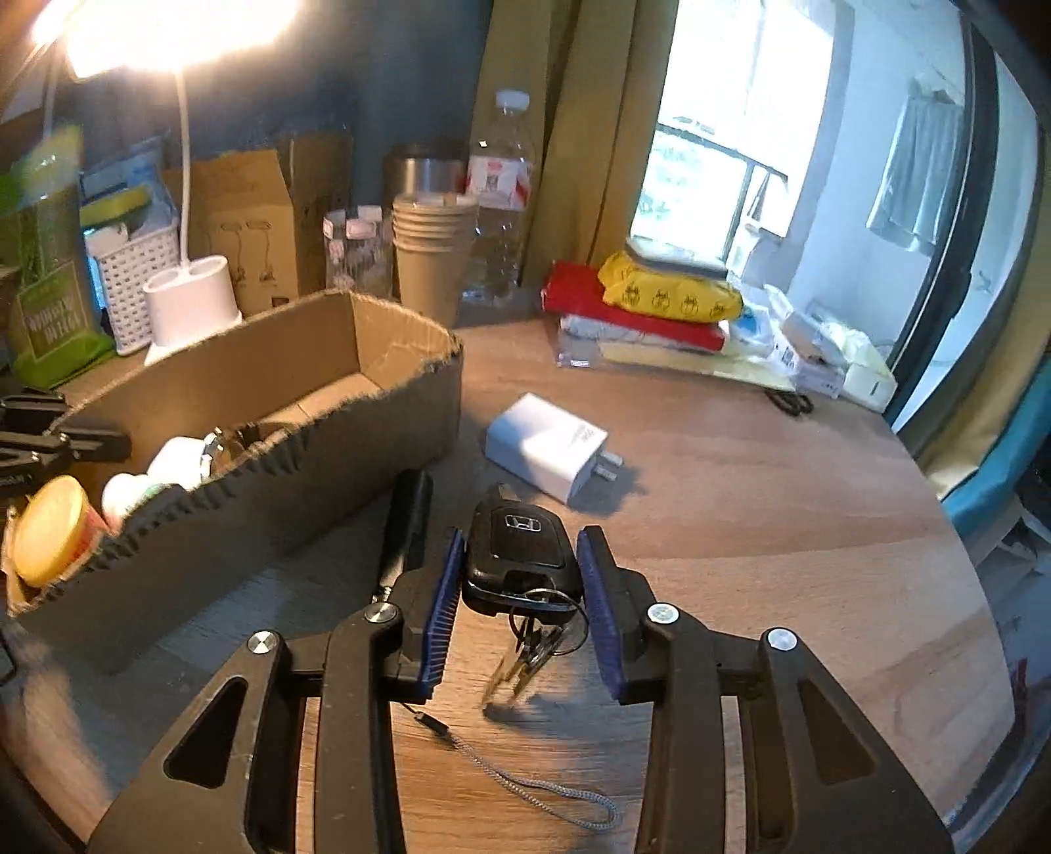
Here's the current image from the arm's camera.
What length does the white charger have? Tell me briefly. 0.079 m.
What gripper opening do I need for the white charger? Tell me briefly. Something like 0.047 m.
Is it the brown cardboard box @ (355, 375) or the black car key that's closer to the camera? Answer in a sentence. The black car key is nearer the lens.
Camera-to-white charger range? Tell me briefly. 0.218 m or so.
